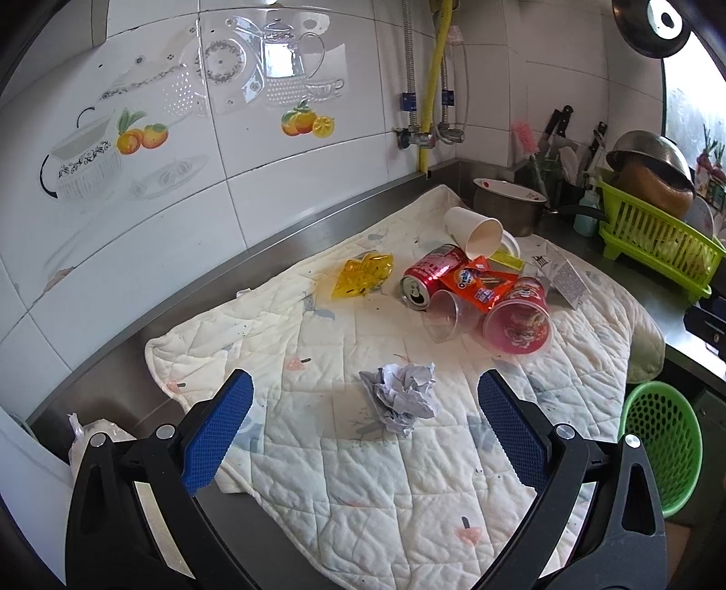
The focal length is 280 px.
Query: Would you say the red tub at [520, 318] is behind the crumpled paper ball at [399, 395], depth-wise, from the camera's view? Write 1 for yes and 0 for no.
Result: 1
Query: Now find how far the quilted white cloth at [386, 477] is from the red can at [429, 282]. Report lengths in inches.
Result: 9.8
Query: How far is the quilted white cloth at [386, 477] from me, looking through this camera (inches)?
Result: 9.0
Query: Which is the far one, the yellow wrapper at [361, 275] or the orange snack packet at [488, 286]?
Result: yellow wrapper
